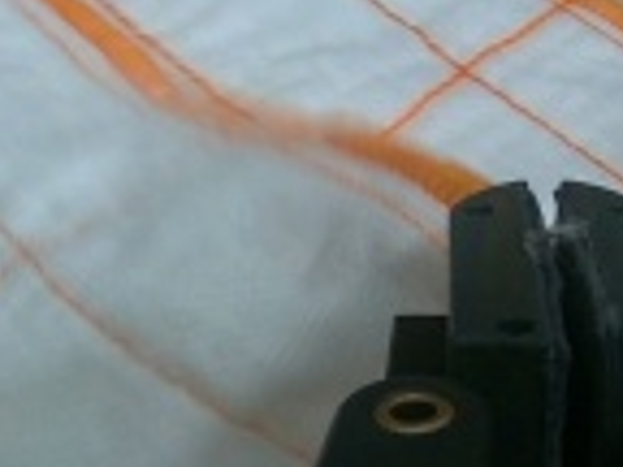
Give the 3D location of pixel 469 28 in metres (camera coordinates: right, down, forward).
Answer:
(0.037, -0.047, 0.212)

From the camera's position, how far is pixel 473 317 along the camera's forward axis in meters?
0.08

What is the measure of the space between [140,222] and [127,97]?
31 mm

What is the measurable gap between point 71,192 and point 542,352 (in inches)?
4.97

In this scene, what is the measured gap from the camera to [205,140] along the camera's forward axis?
19.2 centimetres

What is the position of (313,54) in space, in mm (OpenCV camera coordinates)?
(1, -39, 206)

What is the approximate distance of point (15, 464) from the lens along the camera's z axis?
0.508ft

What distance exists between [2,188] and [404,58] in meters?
0.09

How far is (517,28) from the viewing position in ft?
0.70

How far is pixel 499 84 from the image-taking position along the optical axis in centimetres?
20.3

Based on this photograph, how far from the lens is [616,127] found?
0.647 ft

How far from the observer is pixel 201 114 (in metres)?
0.20

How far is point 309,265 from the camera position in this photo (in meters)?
0.18

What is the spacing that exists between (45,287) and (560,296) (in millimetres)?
108

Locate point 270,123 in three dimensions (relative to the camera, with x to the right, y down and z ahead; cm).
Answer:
(-0.7, -2.2, 19.5)

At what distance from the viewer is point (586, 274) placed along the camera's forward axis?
0.09 meters

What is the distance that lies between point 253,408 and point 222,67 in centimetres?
7.8
